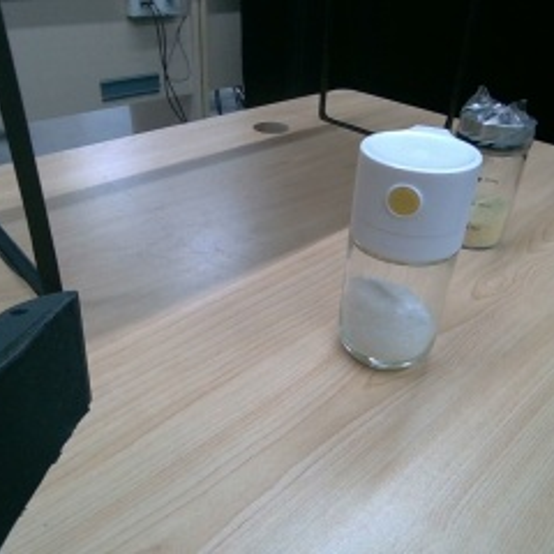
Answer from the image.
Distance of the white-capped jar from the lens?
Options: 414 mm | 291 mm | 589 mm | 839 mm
291 mm
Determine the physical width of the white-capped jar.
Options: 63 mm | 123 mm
63 mm
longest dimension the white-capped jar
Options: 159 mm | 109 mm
159 mm
